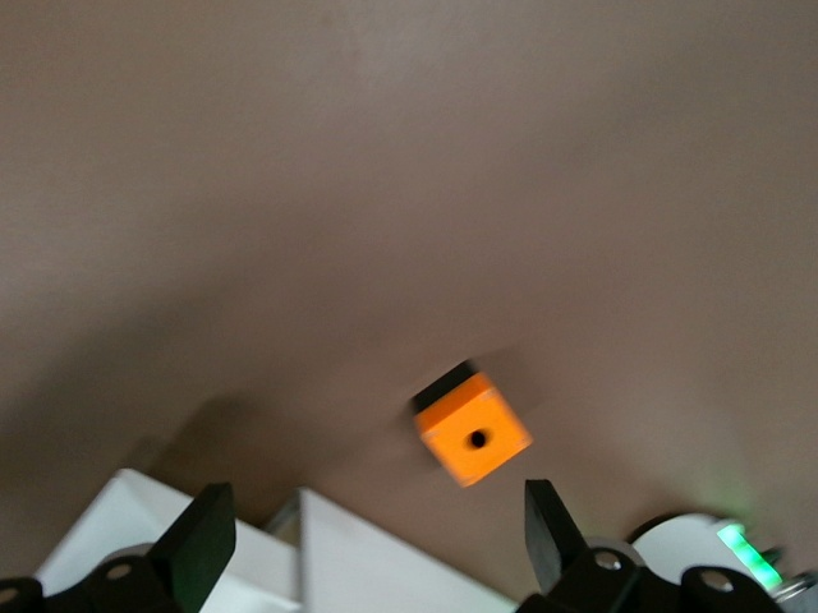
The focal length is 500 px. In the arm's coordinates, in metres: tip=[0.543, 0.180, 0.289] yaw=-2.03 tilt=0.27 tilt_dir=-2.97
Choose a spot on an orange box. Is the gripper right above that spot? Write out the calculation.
Orange box: pixel (467, 424)
Going straight down, the gripper lands at: (342, 271)
Gap right in the image ≈ 0.100 m
Gap up in the image ≈ -0.130 m
Image right, in the arm's axes = (cos(yaw), sin(yaw)) = (cos(-2.03), sin(-2.03)) = (-0.443, -0.896)
Image up, in the arm's axes = (-sin(yaw), cos(yaw)) = (0.896, -0.443)
Move = gap right * image right + gap up * image up = 0.100 * (-0.443, -0.896) + (-0.130) * (0.896, -0.443) = (-0.161, -0.032) m
Goal = tip + move = (0.543, 0.180) + (-0.161, -0.032) = (0.382, 0.148) m
Length of the move = sqrt((-0.161)^2 + (-0.032)^2) = 0.164 m
Lined up (within 0.02 m)? 0.164 >= 0.02, so no
